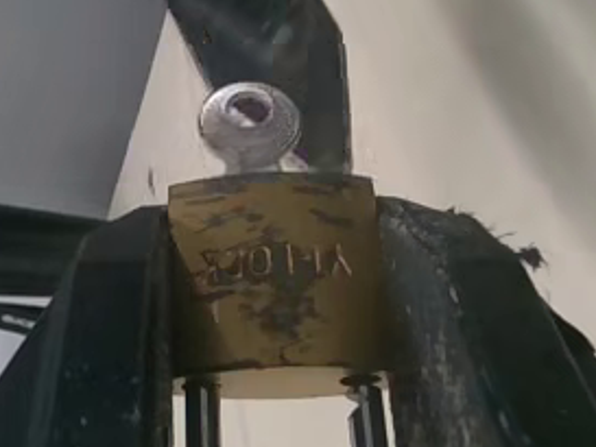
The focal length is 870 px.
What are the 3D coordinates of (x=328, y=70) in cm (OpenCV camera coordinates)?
(0.5, -2.4, 13.8)

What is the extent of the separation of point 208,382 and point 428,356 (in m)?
0.026

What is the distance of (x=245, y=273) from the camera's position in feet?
0.296

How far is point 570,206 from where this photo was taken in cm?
19.7

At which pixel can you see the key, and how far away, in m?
[256, 127], 0.110 m

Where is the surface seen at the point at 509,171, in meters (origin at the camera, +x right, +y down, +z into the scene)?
(0.051, -0.013, 0.218)

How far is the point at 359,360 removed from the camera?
0.090 m

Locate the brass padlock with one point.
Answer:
[273,310]

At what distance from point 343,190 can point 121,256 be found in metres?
0.028

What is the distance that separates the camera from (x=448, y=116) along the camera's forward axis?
24.5 cm

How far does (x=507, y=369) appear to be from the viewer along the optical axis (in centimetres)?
6.8

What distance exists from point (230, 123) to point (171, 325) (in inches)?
1.25

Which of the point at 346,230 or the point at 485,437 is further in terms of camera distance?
the point at 346,230

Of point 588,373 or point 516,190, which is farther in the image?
point 516,190

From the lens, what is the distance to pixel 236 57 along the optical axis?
4.79 inches

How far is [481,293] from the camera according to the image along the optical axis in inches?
2.95

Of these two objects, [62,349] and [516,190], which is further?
[516,190]

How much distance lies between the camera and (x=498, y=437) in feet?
0.212

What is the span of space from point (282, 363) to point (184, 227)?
0.019 metres
